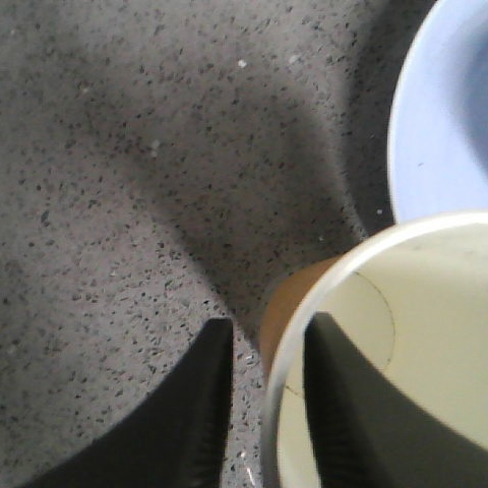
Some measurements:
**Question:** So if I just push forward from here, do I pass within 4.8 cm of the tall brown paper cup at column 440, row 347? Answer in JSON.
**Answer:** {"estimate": false}

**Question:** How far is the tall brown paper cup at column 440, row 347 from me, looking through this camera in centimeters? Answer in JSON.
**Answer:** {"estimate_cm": 17.4}

